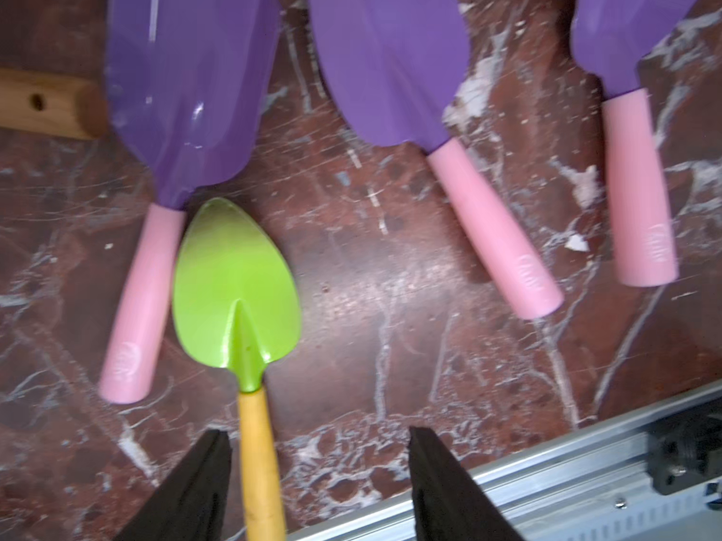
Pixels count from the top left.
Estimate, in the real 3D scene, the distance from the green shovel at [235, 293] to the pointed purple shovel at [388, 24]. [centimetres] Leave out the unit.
15.3
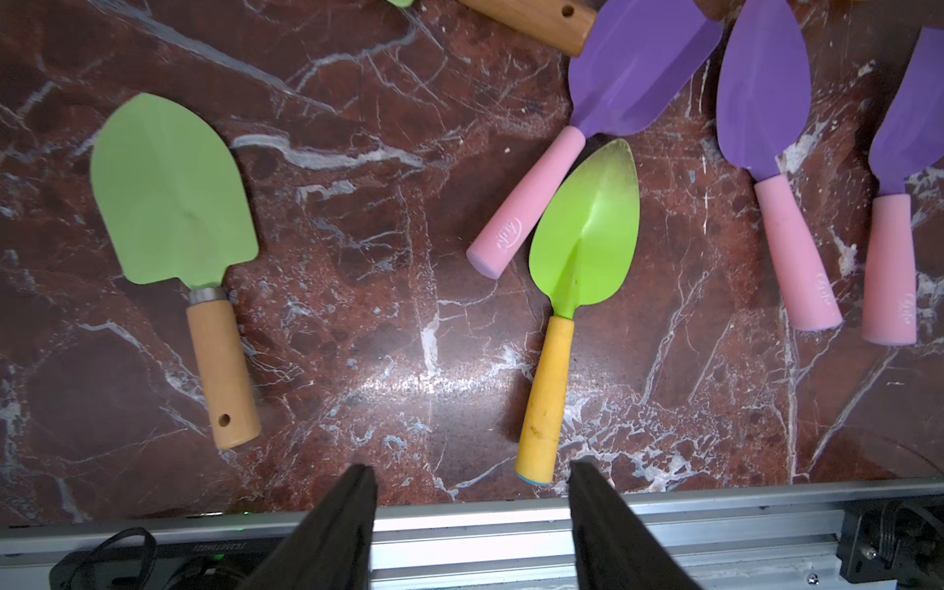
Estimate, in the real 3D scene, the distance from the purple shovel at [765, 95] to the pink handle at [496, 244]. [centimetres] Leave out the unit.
21.6
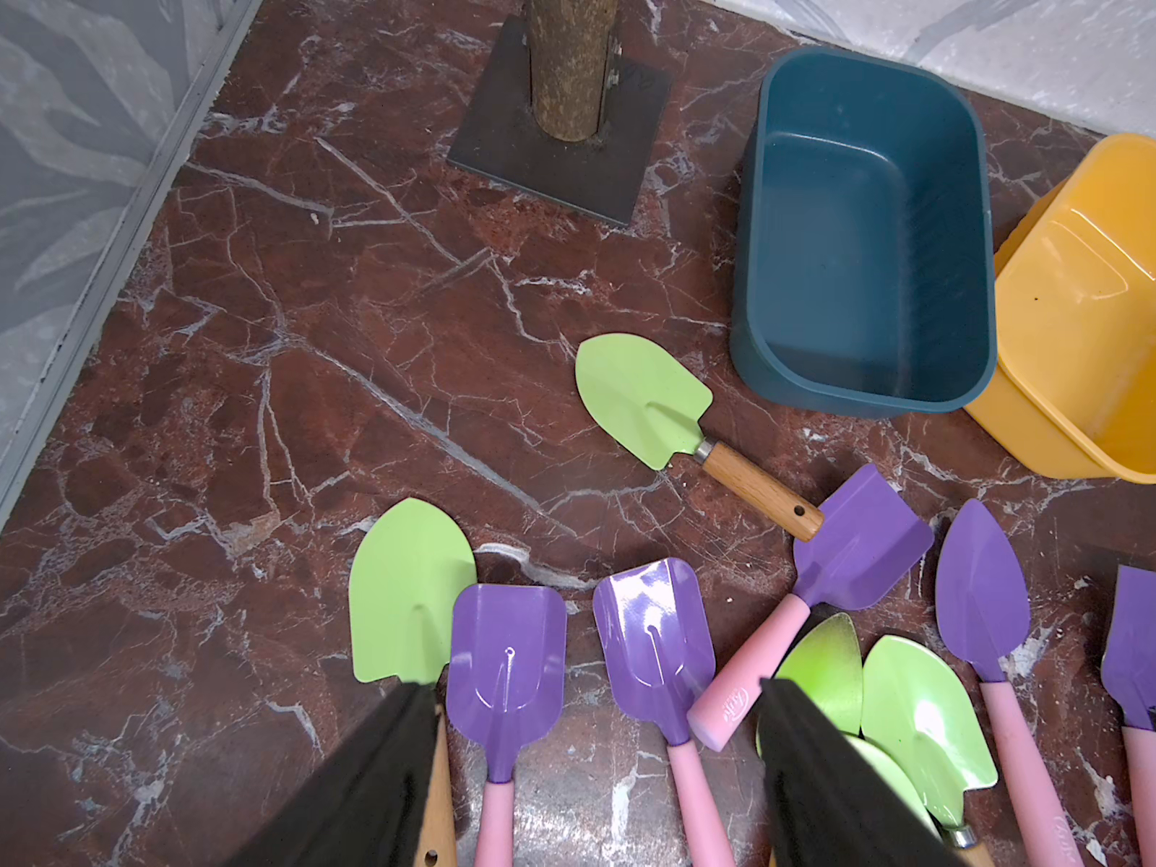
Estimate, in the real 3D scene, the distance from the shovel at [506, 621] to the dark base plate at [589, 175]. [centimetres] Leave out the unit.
30.7
